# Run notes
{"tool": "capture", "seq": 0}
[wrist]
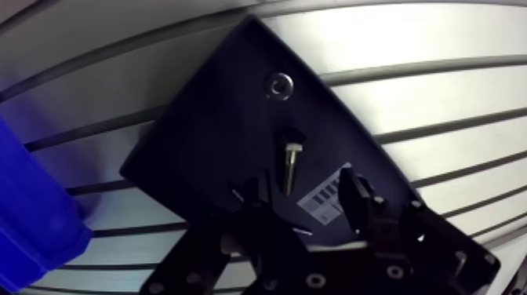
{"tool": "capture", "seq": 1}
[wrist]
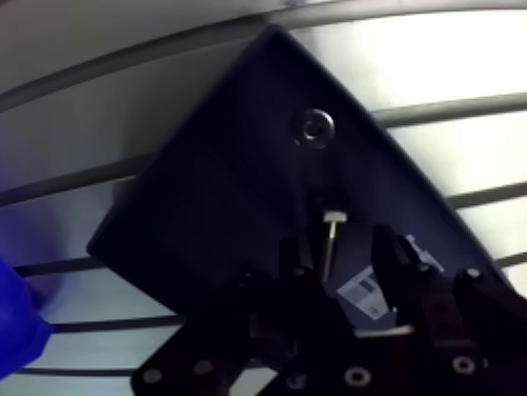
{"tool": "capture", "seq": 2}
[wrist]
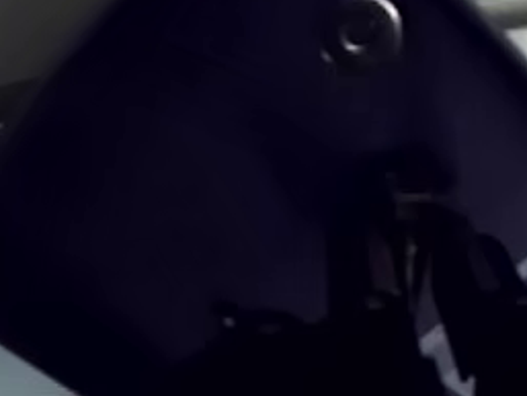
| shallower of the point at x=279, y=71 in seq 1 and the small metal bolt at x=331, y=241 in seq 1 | the point at x=279, y=71 in seq 1 |
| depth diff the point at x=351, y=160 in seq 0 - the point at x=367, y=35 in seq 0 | 37 mm |
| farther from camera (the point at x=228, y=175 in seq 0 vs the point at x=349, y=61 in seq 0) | the point at x=228, y=175 in seq 0 |
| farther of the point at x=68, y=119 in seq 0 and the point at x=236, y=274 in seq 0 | the point at x=236, y=274 in seq 0 |
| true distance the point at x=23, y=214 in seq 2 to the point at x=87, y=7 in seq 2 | 49 mm |
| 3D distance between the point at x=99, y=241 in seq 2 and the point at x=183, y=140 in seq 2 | 33 mm |
